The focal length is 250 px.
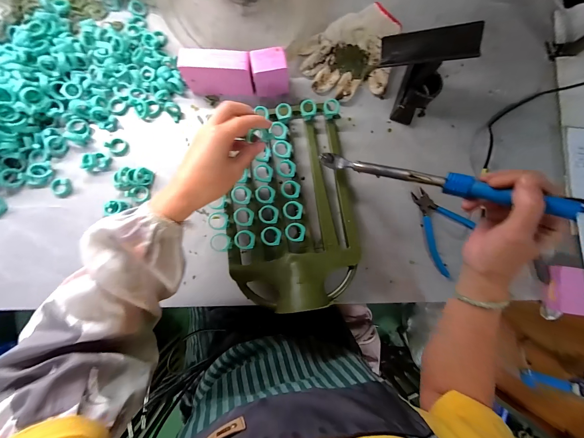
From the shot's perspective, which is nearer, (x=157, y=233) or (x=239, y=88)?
(x=157, y=233)

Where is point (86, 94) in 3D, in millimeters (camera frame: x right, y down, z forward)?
(-345, -209, 422)

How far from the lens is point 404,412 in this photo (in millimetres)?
260

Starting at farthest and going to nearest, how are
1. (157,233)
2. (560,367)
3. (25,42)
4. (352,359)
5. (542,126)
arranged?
(560,367) > (542,126) > (25,42) > (352,359) > (157,233)

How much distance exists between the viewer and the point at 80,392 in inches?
8.80

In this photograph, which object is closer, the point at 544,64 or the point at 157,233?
the point at 157,233

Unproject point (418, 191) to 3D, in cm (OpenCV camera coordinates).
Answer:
(21.6, -4.8, 43.2)

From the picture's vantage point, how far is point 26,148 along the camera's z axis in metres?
0.409

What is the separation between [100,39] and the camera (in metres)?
0.433

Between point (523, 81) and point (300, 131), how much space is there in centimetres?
44.5

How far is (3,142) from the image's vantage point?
1.281 ft

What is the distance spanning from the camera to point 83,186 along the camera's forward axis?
425 mm

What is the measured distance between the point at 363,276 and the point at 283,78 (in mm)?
349

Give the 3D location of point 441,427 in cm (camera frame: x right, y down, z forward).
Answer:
(16.3, 22.8, 27.4)

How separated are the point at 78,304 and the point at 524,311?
887 mm

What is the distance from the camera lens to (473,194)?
269 mm

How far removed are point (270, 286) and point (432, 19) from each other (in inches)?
23.37

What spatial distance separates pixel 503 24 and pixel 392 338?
1110 mm

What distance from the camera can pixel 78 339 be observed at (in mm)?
238

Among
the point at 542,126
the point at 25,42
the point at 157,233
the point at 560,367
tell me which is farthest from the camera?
the point at 560,367

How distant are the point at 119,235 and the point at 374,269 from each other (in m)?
0.363

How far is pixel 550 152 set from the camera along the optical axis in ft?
1.536

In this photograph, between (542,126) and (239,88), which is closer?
(239,88)
